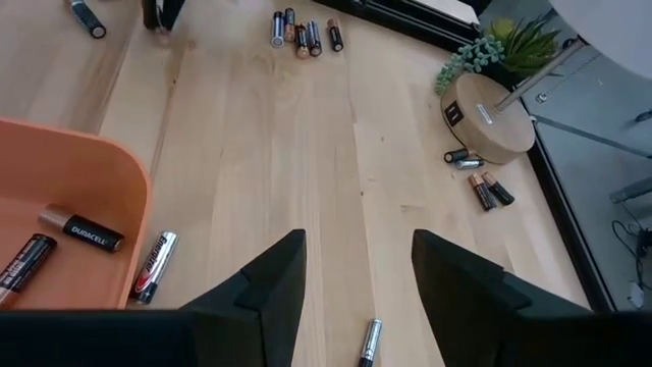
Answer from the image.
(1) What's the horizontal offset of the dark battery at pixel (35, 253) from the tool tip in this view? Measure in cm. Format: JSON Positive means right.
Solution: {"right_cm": -19.1}
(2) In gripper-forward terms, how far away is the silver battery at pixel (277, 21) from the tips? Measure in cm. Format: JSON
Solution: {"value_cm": 33.9}
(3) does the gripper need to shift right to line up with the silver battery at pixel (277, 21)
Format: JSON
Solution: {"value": false}
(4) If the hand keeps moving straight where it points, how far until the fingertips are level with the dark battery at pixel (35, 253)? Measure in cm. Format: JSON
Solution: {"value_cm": 7.7}
